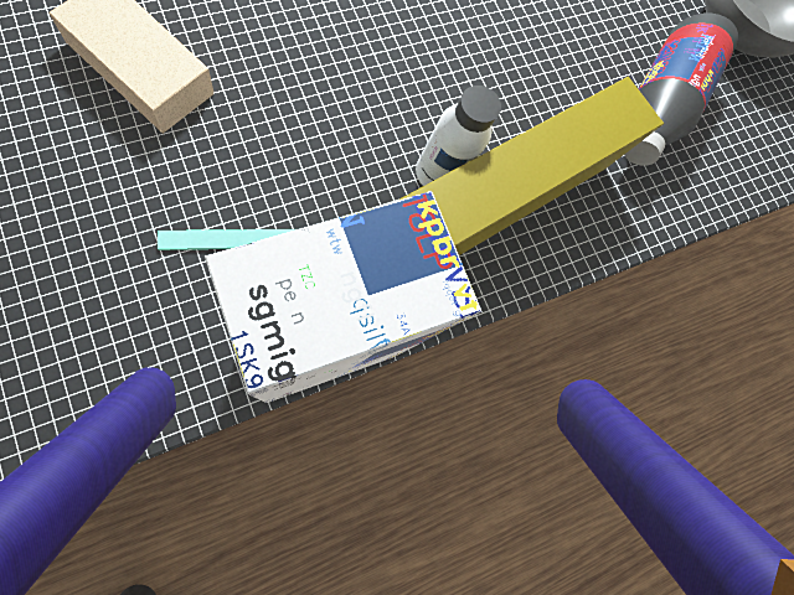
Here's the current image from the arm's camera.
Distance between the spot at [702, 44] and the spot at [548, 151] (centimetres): 22.1
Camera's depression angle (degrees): 71
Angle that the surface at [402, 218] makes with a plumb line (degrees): 90
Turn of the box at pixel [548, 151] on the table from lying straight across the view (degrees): 33
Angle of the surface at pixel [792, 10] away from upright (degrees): 44
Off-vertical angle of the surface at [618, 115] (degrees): 90
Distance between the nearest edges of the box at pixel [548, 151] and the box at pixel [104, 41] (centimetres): 19.0
